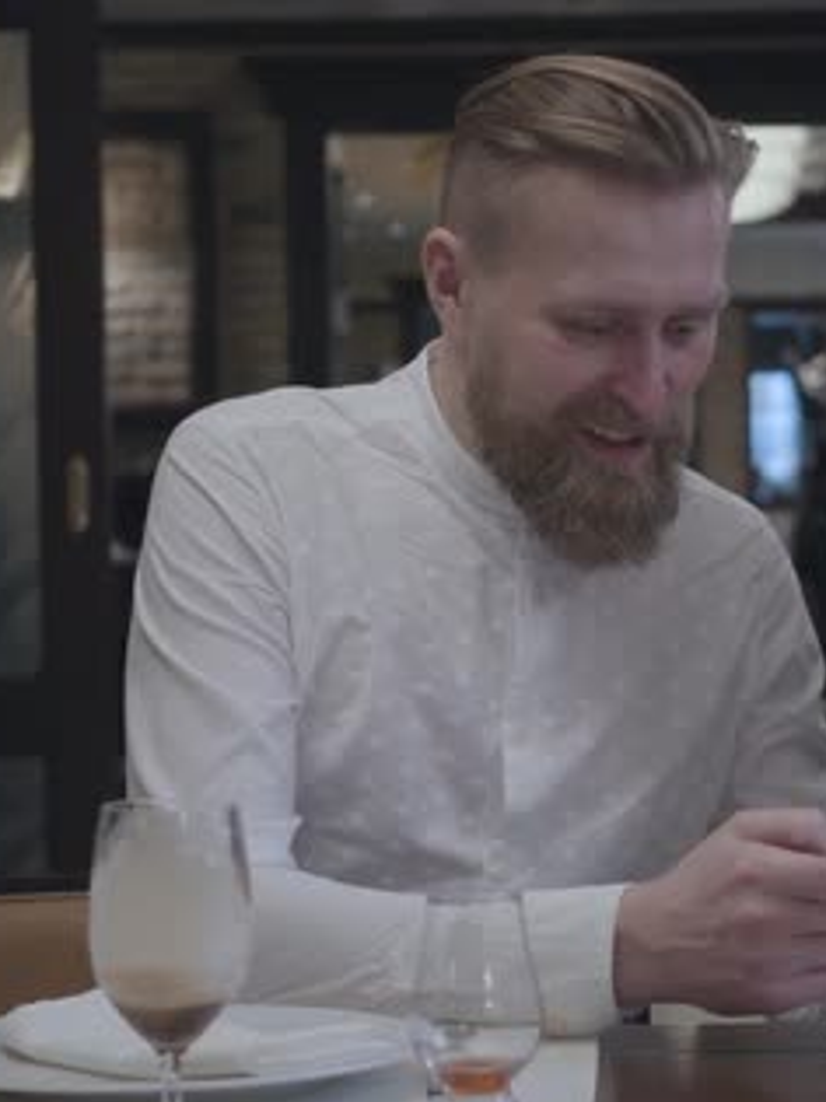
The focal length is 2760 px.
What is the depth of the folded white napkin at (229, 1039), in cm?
154.2
